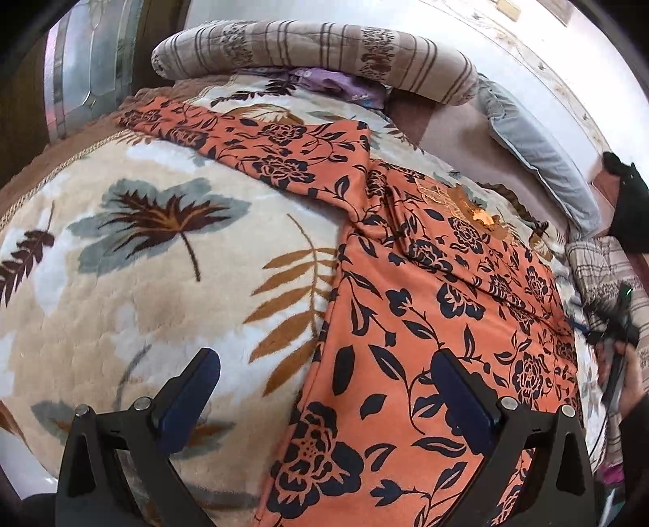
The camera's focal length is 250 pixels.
Prompt: Let me know the depth of the orange garment at pixel (410, 332).
Response: 180 mm

Prompt: What is the Euclidean distance between the orange garment at pixel (410, 332) and the surface at (262, 397)?
Response: 118 mm

Prompt: What's the distance from my viewpoint to the leaf-patterned blanket at pixel (142, 259)?
Response: 140 mm

Prompt: How far back from the lens is the surface at (472, 275)?
Response: 260 mm

Prompt: How much deeper does the surface at (257, 186) sit in the image than the surface at (209, 236)?
Response: 55 mm

Prompt: Between the leaf-patterned blanket at pixel (142, 259) and the surface at (209, 236), how far is it?
Response: 55 mm

Prompt: Please give distance of the surface at (182, 468) from the surface at (472, 275).
Response: 323 mm

